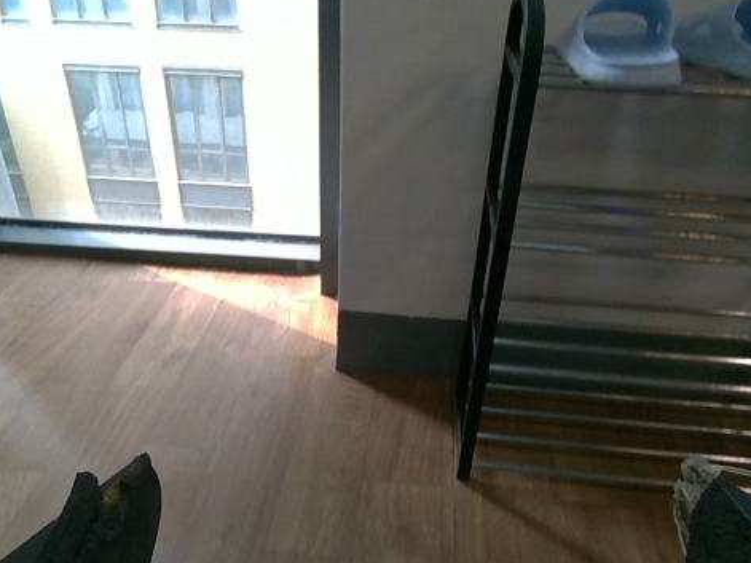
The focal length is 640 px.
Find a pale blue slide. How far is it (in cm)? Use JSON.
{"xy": [613, 53], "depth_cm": 54.7}
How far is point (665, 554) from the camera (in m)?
0.699
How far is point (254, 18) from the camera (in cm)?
116.0
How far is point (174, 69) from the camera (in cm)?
123.6
